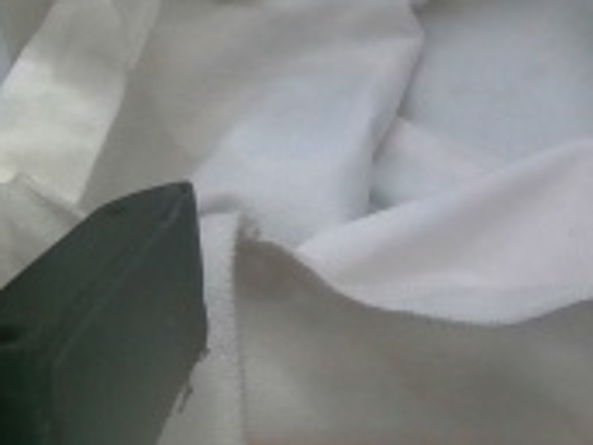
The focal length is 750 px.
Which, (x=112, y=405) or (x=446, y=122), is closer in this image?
(x=112, y=405)

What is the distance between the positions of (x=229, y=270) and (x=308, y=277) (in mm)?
21

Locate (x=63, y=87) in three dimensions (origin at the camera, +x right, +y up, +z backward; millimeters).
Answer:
(-71, 42, -249)

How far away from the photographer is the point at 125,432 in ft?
0.268

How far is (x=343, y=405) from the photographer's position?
164 mm

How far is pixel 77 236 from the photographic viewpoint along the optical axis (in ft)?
0.292

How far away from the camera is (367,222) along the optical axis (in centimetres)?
21.3

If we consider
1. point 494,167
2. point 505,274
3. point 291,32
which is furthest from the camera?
point 291,32

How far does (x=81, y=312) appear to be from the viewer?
0.242 feet

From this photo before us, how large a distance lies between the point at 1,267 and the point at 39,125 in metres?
0.072

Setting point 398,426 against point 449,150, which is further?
point 449,150

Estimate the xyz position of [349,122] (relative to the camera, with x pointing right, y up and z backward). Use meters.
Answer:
(0.019, 0.034, -0.256)

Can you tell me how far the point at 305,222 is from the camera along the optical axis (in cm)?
22.4

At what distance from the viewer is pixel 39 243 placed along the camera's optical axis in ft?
0.580

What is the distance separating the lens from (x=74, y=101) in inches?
9.65

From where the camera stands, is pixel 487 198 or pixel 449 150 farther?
pixel 449 150

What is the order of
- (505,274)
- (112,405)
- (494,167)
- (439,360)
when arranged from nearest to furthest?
(112,405)
(439,360)
(505,274)
(494,167)

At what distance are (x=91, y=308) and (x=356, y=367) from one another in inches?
3.48

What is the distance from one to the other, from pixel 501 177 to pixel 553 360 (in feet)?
0.255

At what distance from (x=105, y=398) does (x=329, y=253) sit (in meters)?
0.137

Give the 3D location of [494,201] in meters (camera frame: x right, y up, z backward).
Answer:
(0.056, 0.006, -0.204)

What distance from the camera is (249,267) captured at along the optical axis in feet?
0.404

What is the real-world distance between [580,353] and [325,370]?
0.052 m
